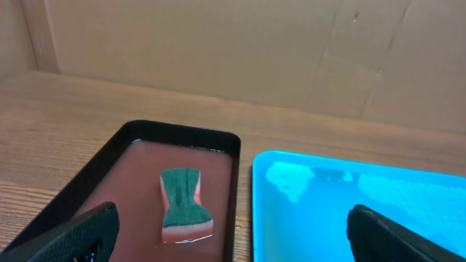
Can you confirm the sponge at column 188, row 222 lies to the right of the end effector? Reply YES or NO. NO
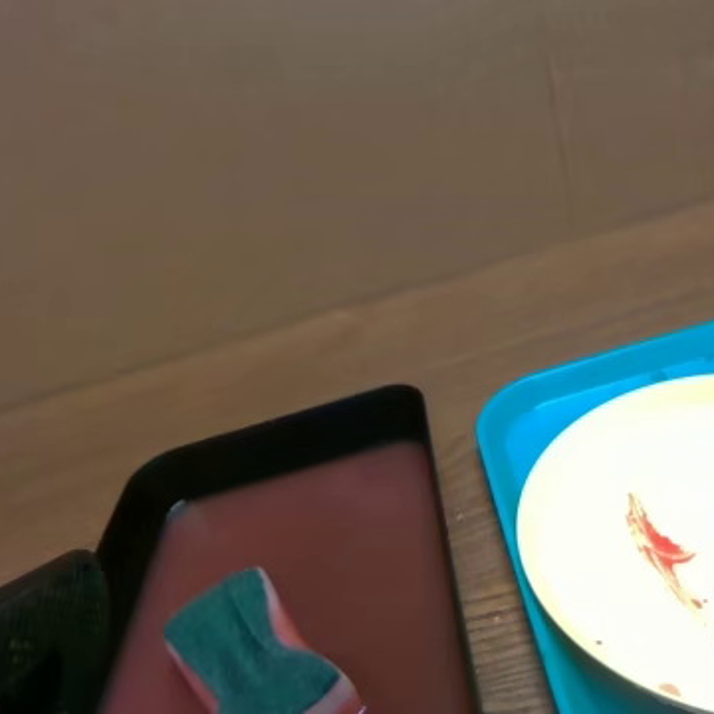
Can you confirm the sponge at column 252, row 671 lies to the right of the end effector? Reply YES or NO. NO
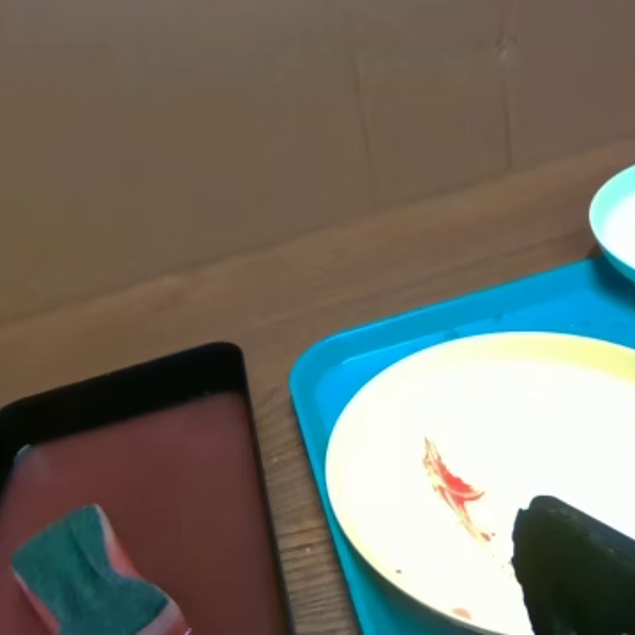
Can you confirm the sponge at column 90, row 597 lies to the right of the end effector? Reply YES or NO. NO
